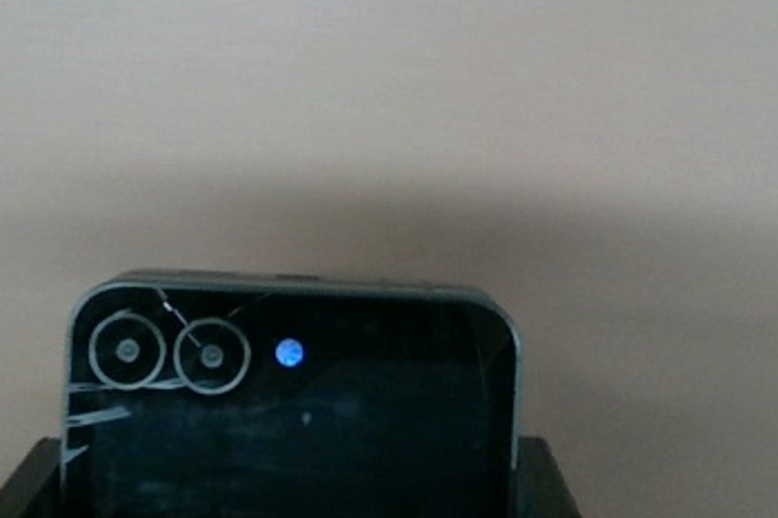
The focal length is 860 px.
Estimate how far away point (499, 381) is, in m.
0.141
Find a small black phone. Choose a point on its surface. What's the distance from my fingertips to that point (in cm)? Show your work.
Where the fingertips would meet: at (290, 471), depth: about 16.4 cm
Small black phone: at (290, 445), depth: about 13.9 cm
Ahead = object depth - fingertip depth = 13.9 - 16.4 = -2.5 cm
Right of the fingertips: about 0.1 cm
Down from the fingertips: about -1.4 cm
Straight-line distance = sqrt(ahead^2 + right^2 + down^2) = sqrt((-2.5)^2 + 0.1^2 + (-1.4)^2) = 2.9 cm
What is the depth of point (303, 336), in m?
0.140
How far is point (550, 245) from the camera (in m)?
0.239
